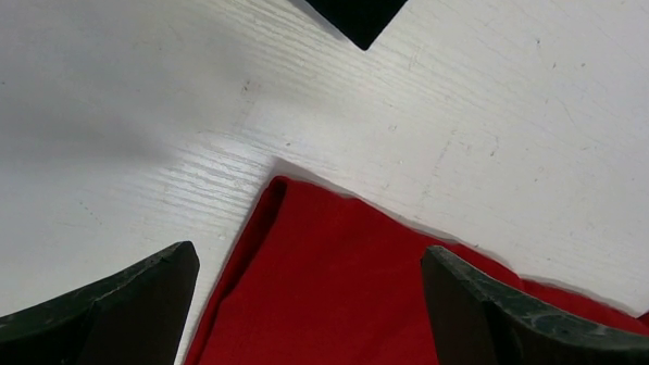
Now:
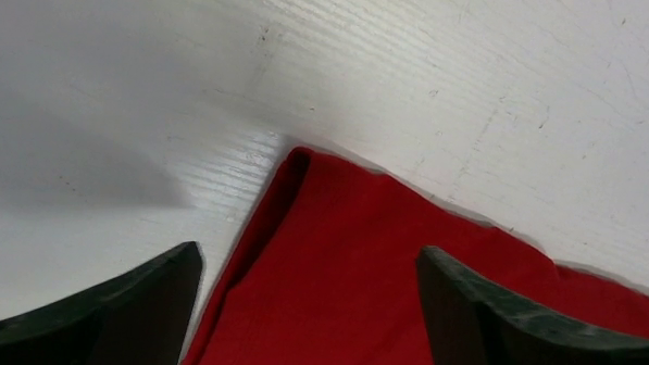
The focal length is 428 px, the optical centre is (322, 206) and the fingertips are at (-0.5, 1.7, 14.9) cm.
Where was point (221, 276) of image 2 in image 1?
[215, 288]
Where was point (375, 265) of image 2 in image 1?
[352, 279]
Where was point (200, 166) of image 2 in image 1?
[195, 193]
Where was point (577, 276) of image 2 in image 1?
[545, 290]
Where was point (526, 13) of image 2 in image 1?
[467, 61]
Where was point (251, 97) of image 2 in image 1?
[237, 135]
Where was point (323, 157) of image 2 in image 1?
[299, 184]
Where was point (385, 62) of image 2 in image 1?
[348, 104]
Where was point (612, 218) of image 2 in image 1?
[572, 235]
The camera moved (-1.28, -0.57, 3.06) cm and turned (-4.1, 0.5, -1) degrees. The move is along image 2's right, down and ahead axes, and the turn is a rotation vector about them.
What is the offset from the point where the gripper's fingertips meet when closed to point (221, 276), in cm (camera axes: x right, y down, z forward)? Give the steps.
In image 1: (215, 288)
Lens distortion: small
With the camera's turn undone = (215, 288) rotated by (4.1, -0.5, 1) degrees = (211, 255)
Parallax in y = 255 − 276 = -21 px
Pixels from centre = 255 − 206 = 49 px
Depth = (focal length × move down − pixels from centre × move ahead) / parallax = (428 × (-0.57) − 49 × 3.06) / (-21) = (-243.96 − 149.94) / (-21) = -393.9 / (-21) = 18.8 cm
Right of the camera = (x − centre x) × depth / focal length = (221 − 322) × 18.8 / 428 = -4.4 cm
Down from the camera = (y − centre y) × depth / focal length = (276 − 206) × 18.8 / 428 = 3.1 cm
Offset = (right, down, depth) − fingertips = (-4.4, 3.1, 18.8) − (-0.5, 1.7, 14.9) = (-3.9, 1.4, 3.9) cm
Is that point where the fingertips would close? no
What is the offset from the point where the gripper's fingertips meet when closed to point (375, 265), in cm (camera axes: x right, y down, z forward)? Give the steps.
In image 1: (352, 279)
Lens distortion: small
With the camera's turn undone = (352, 279) rotated by (4.1, -0.5, 1) degrees = (347, 248)
Parallax in x = 347 − 375 = -28 px
Pixels from centre = 347 − 322 = 25 px
Depth = (focal length × move right − pixels from centre × move ahead) / parallax = (428 × (-1.28) − 25 × 3.06) / (-28) = (-547.84 − 76.5) / (-28) = -624.34 / (-28) = 22.3 cm
Right of the camera = (x − centre x) × depth / focal length = (375 − 322) × 22.3 / 428 = 2.8 cm
Down from the camera = (y − centre y) × depth / focal length = (265 − 206) × 22.3 / 428 = 3.1 cm
Offset = (right, down, depth) − fingertips = (2.8, 3.1, 22.3) − (-0.5, 1.7, 14.9) = (3.3, 1.4, 7.4) cm
Is that point where the fingertips would close? no
